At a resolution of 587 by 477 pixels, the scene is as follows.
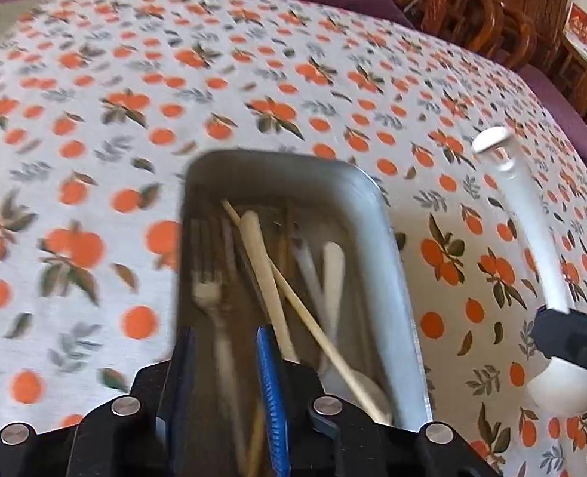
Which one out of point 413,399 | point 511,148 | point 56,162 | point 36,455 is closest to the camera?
point 36,455

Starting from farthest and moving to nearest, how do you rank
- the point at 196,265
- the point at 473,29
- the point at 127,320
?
the point at 473,29 > the point at 196,265 > the point at 127,320

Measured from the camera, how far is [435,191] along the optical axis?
33.3 centimetres

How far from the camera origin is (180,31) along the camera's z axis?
401mm

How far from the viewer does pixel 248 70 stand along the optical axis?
37.3 cm

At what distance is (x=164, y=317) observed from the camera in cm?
20.4

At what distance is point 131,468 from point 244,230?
0.189m

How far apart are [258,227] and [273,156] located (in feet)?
0.162

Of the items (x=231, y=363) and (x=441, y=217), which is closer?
(x=231, y=363)

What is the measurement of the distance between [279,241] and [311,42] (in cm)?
34.1

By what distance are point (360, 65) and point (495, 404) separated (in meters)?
0.413

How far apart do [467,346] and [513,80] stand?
678 millimetres

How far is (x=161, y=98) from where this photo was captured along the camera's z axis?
12.37 inches

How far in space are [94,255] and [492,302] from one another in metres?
0.309

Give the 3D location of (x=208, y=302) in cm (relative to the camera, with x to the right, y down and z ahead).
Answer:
(-5.1, 3.9, 21.3)

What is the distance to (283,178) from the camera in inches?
9.45

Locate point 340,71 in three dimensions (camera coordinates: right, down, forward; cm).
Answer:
(6.4, -20.3, 41.9)

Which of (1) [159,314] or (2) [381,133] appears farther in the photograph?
(2) [381,133]

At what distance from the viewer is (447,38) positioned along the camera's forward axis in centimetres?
85.3

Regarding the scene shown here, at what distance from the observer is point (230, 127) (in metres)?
0.310

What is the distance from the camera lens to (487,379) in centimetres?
23.6

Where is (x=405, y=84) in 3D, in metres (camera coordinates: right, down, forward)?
(0.158, -0.204, 0.449)

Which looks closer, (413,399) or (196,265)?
(413,399)
